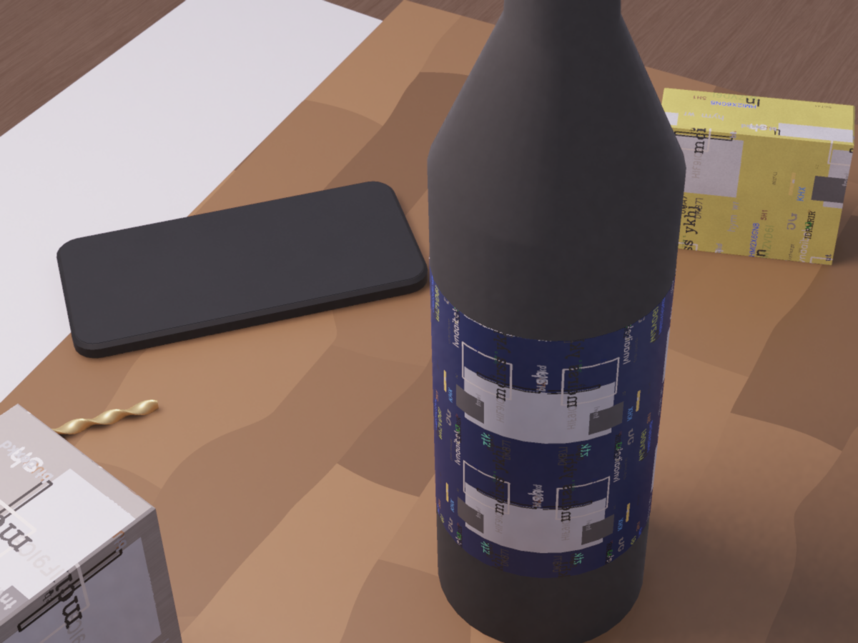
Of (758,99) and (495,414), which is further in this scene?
(758,99)

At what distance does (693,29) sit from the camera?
7.295 ft

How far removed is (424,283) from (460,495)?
0.190 metres

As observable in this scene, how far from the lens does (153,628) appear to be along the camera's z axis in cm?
51.9

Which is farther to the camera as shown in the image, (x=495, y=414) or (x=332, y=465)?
(x=332, y=465)

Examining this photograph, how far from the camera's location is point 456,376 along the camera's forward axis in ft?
1.711

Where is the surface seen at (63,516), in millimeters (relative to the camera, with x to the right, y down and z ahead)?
(-106, 57, 488)

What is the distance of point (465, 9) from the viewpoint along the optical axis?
2270 mm

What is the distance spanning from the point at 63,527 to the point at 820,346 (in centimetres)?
34.9

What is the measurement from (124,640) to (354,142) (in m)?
0.359

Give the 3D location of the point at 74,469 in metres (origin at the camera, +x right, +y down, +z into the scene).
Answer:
(-0.106, 0.044, 0.502)

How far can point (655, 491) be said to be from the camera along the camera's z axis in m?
0.645

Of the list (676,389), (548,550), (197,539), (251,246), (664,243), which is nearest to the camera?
(664,243)

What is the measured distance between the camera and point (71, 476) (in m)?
0.500

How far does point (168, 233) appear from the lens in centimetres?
75.2

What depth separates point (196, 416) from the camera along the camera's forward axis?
2.231 feet

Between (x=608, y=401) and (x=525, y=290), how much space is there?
5.4cm
